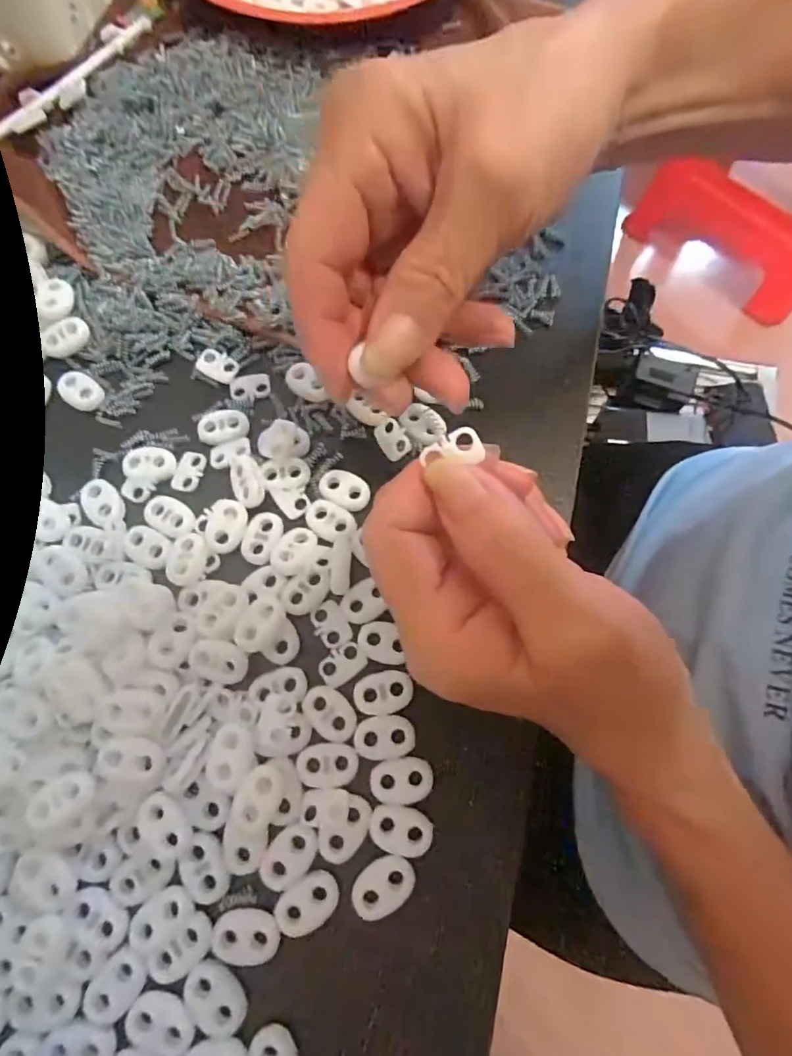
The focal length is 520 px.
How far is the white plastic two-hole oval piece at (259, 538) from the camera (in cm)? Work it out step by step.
Edges: (274, 513), (247, 562)
Real size ≈ 2.3 cm
Size in pixels = √((274 - 247)² + (562 - 513)²) = 56 px
Distance from the camera = focal length · real size / size in pixels = 520 · 2.3 / 56 = 21.4 cm
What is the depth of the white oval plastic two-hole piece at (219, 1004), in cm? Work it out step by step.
Edges: (214, 960), (214, 1039)
Real size ≈ 2.6 cm
Size in pixels = 1039 - 960 = 79 px
Distance from the camera = focal length · real size / size in pixels = 520 · 2.6 / 79 = 17.1 cm
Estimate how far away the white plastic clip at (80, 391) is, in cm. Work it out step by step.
Edges: (60, 377), (101, 405)
Real size ≈ 2.3 cm
Size in pixels = √((101 - 60)² + (405 - 377)²) = 50 px
Distance from the camera = focal length · real size / size in pixels = 520 · 2.3 / 50 = 23.9 cm
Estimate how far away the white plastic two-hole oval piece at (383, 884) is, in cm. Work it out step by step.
Edges: (383, 856), (383, 918)
Real size ≈ 2.1 cm
Size in pixels = 918 - 856 = 62 px
Distance from the camera = focal length · real size / size in pixels = 520 · 2.1 / 62 = 17.6 cm
